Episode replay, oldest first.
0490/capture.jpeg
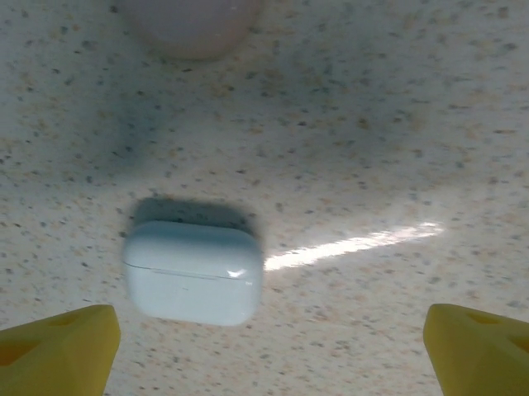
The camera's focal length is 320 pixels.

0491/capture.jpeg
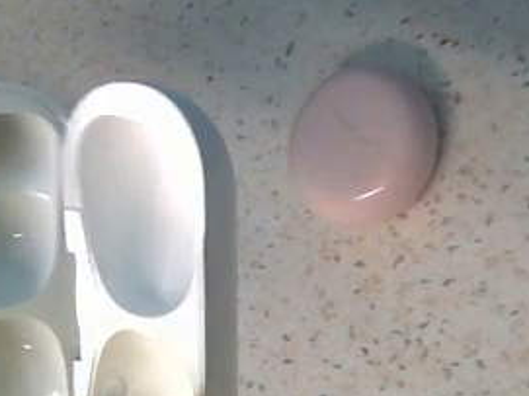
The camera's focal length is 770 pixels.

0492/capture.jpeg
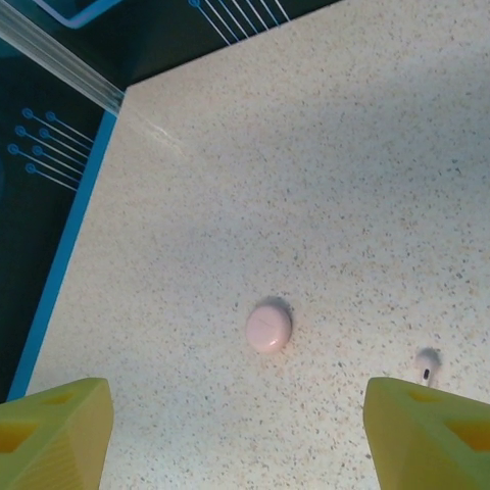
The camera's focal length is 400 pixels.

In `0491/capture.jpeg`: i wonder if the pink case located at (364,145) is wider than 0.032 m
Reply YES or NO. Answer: YES
